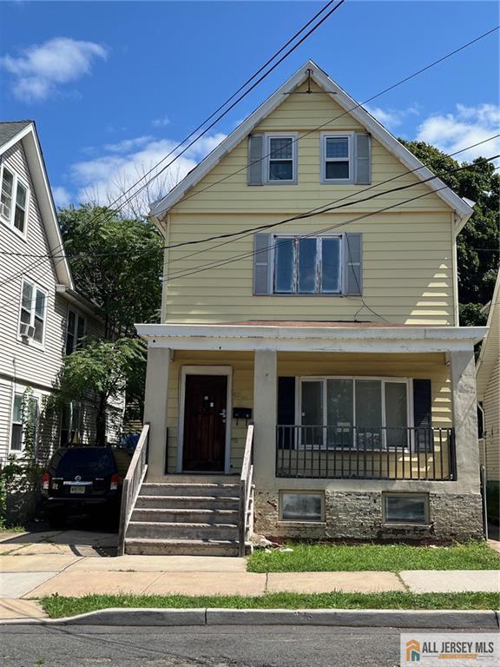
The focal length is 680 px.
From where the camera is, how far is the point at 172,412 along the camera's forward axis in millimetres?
15008

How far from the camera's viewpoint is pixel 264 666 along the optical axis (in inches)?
234

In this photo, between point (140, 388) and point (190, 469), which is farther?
point (140, 388)

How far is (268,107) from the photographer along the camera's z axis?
51.4 feet

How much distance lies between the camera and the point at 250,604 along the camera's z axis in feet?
25.3

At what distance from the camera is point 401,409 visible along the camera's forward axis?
579 inches

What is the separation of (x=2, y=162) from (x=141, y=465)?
28.9 feet

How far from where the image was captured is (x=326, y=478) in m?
12.8

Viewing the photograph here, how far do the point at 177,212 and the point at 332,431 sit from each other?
6003 mm

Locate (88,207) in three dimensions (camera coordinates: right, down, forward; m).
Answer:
(-5.52, -4.30, 23.31)

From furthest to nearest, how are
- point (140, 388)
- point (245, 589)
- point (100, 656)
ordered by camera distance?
point (140, 388) > point (245, 589) > point (100, 656)

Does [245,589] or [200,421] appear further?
[200,421]

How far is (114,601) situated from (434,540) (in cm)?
670

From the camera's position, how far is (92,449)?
1485 centimetres

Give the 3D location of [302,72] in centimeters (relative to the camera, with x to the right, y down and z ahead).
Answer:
(120, -595, 1560)

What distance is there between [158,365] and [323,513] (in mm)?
4218

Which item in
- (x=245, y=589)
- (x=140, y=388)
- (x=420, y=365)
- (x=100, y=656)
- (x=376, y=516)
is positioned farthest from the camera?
(x=140, y=388)

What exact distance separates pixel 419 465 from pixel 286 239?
570 cm

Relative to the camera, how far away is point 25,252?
59.3 feet

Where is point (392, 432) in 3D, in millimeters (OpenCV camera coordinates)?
(3054, 2107, 14633)

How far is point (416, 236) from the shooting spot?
15.1 metres

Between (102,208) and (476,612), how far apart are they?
743 inches

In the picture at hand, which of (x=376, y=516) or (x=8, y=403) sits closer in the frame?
(x=376, y=516)
